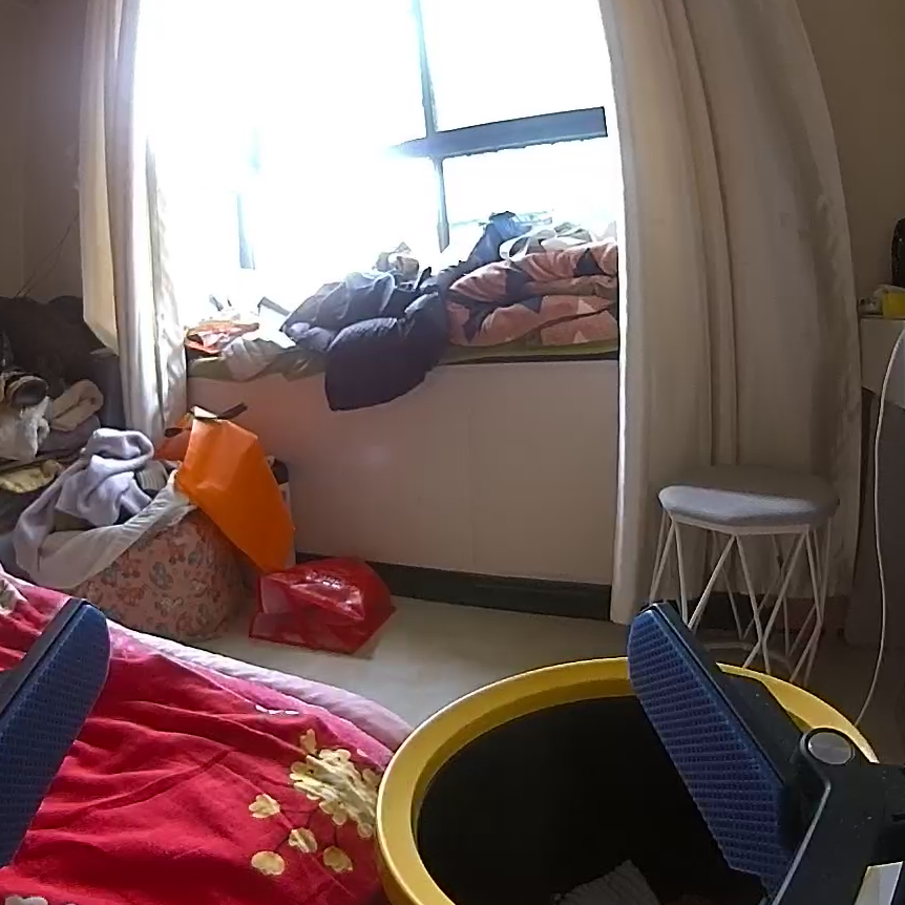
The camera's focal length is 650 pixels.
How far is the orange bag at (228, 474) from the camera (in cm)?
178.8
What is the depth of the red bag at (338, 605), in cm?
170.3
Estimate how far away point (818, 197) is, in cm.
101.1
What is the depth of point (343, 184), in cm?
248.0
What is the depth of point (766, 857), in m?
0.06
